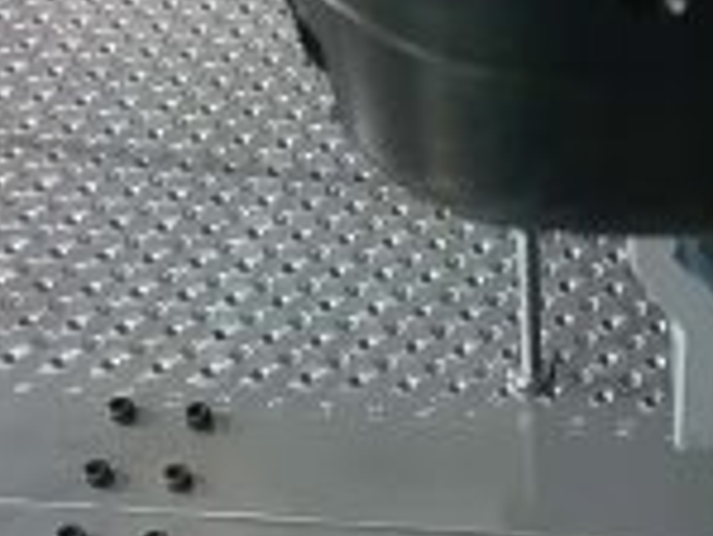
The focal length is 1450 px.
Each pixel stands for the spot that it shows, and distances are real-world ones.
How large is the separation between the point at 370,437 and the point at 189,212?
0.516 ft

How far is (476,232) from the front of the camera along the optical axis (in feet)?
2.143

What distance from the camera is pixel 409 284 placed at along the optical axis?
2.072 feet

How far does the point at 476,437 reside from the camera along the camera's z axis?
57.0 centimetres

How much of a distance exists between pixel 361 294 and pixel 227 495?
0.368ft

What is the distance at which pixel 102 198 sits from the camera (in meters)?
0.689

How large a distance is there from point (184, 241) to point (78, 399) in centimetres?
9.3

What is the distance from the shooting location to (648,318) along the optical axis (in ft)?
1.983

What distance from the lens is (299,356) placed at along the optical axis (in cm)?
61.0

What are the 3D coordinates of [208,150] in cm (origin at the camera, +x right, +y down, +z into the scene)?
(-6.7, -5.4, 70.5)

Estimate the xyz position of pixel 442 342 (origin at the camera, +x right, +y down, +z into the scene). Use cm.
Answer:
(3.5, 3.1, 60.6)

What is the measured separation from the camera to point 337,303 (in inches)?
24.73

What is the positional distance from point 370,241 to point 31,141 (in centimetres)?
17.5

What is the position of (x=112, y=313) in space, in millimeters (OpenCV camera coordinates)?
(-100, 19, 637)

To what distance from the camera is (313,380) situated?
0.600 m

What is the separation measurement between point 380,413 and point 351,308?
0.060 m

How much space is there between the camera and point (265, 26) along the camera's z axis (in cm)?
76.9
